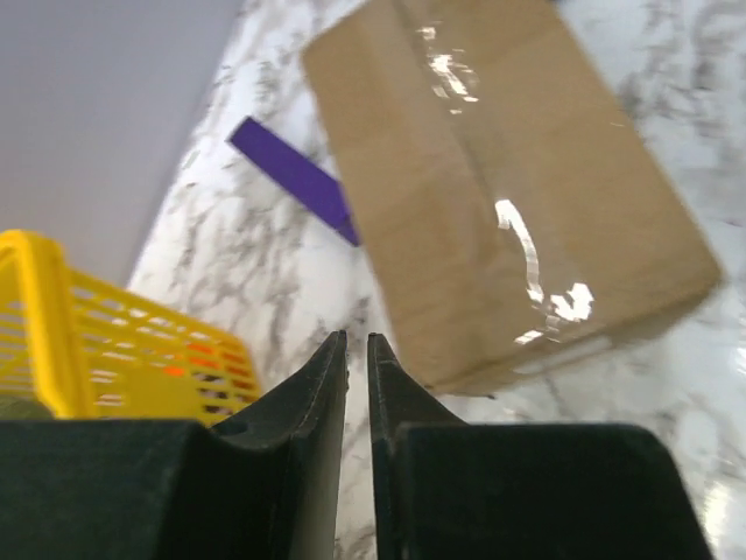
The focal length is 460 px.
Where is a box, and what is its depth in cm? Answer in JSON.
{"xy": [532, 242], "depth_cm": 21.8}
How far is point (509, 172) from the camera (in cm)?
23.0
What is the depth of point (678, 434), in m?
0.326
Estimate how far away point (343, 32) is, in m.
0.295
